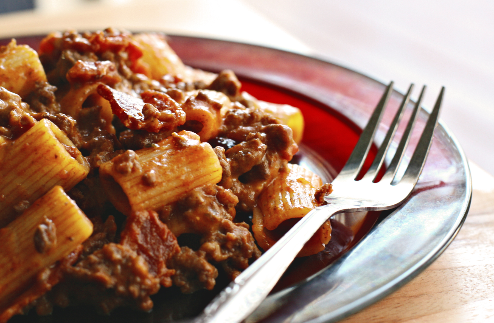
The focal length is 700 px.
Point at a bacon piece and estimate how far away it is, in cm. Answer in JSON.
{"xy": [144, 109], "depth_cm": 24.2}
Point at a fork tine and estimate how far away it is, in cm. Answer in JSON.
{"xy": [365, 138], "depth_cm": 28.1}
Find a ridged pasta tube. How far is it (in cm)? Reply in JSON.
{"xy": [159, 173], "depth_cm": 22.7}
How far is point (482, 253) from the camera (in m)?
0.24
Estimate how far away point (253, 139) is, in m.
0.25
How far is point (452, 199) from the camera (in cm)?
24.1
